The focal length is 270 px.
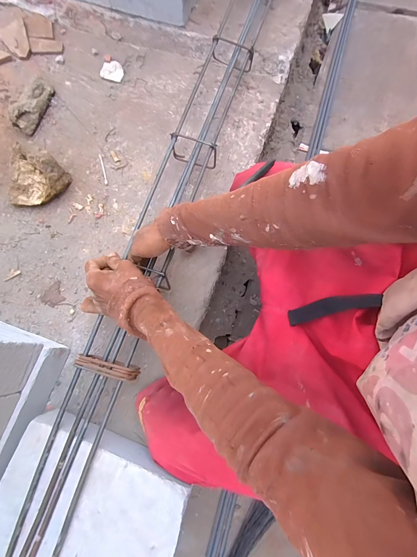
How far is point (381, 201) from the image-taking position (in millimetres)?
216

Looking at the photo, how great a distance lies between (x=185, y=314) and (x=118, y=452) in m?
0.241

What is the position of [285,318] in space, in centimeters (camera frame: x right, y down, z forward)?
(12.4, 6.5, 43.4)

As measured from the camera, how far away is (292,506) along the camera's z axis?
0.643 feet

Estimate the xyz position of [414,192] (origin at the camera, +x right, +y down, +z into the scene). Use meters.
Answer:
(0.146, -0.061, 0.193)

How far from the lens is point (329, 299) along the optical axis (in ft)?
1.267

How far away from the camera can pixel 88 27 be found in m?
0.696

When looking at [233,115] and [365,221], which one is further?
[233,115]

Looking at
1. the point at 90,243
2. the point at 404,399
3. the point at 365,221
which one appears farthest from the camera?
the point at 90,243

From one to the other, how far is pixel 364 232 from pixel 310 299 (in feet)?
0.624

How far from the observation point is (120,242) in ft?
1.783

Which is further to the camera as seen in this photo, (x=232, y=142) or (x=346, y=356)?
(x=232, y=142)

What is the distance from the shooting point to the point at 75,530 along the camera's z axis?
36.1 centimetres

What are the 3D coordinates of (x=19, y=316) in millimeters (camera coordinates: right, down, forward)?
(-362, 73, 507)

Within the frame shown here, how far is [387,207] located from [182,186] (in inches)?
14.08

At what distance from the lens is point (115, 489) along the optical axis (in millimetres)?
372

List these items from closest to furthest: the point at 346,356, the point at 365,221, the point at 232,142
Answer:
the point at 365,221, the point at 346,356, the point at 232,142

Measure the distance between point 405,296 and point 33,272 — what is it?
1.973ft

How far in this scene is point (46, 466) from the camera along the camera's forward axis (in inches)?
14.83

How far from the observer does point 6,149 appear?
604mm

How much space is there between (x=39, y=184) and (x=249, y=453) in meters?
0.603

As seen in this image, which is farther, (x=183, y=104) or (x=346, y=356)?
(x=183, y=104)

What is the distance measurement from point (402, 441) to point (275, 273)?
0.954 feet
